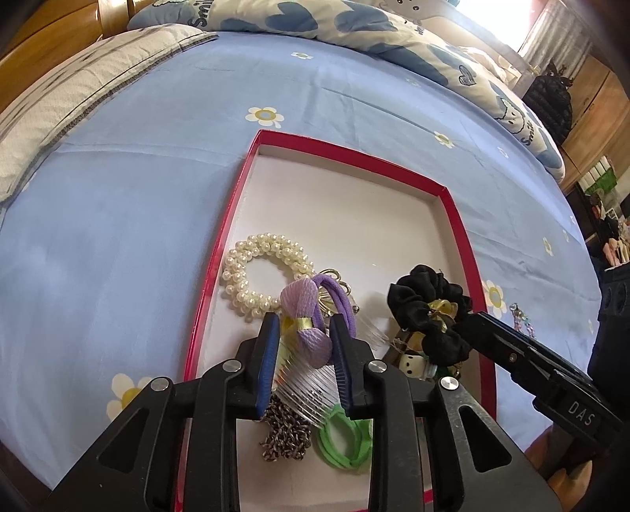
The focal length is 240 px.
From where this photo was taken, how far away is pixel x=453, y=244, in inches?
8.5 in.

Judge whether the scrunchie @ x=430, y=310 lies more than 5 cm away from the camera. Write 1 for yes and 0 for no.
1

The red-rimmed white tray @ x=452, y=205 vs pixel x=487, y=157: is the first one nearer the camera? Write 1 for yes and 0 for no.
1

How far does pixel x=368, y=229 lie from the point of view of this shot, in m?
0.205 m.

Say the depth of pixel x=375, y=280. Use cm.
18.2 cm.

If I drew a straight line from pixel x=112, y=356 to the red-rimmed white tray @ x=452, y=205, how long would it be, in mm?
328 mm.

